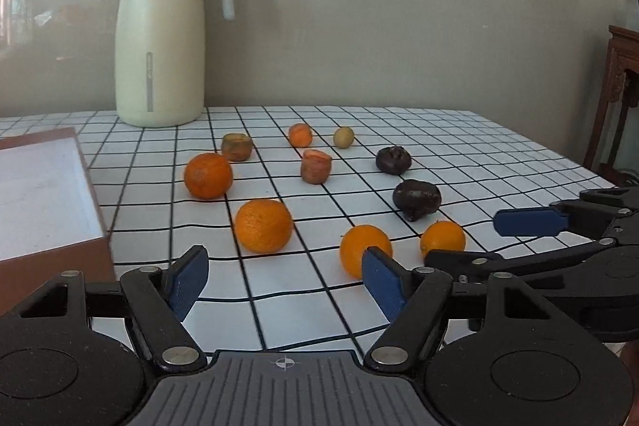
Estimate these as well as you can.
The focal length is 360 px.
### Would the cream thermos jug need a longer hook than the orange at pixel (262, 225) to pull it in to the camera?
Yes

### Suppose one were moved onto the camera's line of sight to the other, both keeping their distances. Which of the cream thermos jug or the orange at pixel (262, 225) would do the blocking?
The orange

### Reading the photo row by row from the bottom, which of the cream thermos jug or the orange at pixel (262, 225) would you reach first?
The orange

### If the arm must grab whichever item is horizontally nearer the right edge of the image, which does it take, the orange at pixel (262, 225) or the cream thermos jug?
The orange

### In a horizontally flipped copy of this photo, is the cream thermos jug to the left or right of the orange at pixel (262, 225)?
Right

